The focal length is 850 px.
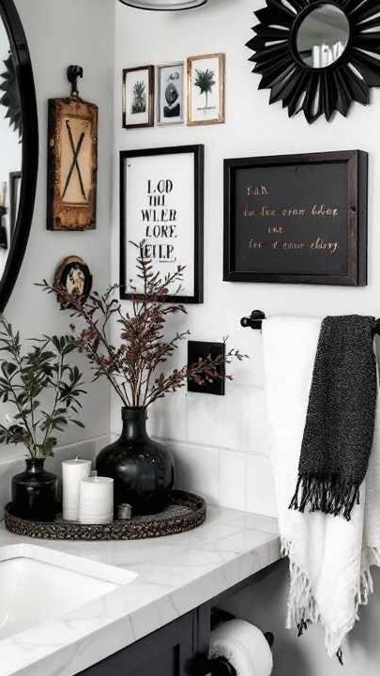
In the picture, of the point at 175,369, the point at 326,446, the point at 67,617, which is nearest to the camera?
the point at 67,617

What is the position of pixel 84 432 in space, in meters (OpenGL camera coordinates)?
(-0.27, -0.24, -2.16)

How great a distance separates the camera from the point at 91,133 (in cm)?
209

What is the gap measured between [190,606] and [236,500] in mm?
502

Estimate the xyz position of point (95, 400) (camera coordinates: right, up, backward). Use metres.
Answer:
(-0.24, -0.16, -2.19)

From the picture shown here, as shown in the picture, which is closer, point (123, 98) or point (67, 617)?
point (67, 617)

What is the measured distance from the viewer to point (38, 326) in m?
1.99

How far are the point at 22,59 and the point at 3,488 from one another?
0.96 m

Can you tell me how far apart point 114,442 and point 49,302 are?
0.36 metres

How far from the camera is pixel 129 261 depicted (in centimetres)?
216

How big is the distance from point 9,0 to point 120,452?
102cm

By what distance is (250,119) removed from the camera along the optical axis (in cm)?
195

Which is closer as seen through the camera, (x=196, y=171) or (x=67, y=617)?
(x=67, y=617)

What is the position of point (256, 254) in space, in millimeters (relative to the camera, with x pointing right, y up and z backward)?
(152, 190, -1944)

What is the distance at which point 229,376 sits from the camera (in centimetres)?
191

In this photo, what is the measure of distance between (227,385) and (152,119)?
68cm

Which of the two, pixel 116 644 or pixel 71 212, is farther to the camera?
pixel 71 212

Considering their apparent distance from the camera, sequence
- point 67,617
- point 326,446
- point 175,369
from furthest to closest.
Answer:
1. point 175,369
2. point 326,446
3. point 67,617

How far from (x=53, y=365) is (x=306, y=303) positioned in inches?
24.1

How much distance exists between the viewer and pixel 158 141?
2109 millimetres

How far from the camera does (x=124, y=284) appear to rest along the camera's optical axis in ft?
7.14

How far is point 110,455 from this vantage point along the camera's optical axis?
6.27 feet

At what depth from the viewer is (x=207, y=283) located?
2048mm
